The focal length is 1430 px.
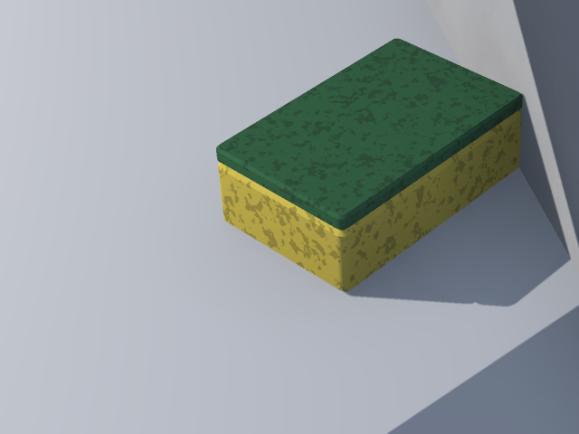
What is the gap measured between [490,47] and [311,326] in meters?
0.137

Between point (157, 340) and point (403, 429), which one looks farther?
point (157, 340)

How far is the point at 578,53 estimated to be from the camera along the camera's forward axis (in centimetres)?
43.3

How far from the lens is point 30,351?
17.93 inches

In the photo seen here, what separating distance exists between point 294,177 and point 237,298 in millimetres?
44

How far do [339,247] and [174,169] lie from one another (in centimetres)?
9.7

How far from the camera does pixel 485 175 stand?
498 millimetres

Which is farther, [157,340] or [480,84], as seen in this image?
[480,84]

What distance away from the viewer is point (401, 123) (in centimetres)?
48.5

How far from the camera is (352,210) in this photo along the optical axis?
0.449 metres

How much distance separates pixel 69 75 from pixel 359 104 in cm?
14.5

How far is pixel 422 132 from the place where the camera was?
1.574 feet

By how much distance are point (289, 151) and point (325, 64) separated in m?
0.110

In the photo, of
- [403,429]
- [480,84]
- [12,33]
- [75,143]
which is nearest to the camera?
[403,429]

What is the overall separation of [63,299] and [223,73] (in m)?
0.142

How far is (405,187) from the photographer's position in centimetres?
46.4

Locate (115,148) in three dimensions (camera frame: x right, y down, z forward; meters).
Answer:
(-0.066, -0.026, 0.540)

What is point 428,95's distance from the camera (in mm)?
497

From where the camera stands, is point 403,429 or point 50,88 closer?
point 403,429

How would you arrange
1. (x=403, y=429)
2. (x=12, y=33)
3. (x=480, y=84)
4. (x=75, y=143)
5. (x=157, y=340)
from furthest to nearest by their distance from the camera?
1. (x=12, y=33)
2. (x=75, y=143)
3. (x=480, y=84)
4. (x=157, y=340)
5. (x=403, y=429)

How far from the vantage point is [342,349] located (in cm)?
44.7

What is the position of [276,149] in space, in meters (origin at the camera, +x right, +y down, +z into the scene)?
(-0.004, -0.022, 0.477)

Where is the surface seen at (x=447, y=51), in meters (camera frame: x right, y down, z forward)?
(0.064, -0.067, 0.580)
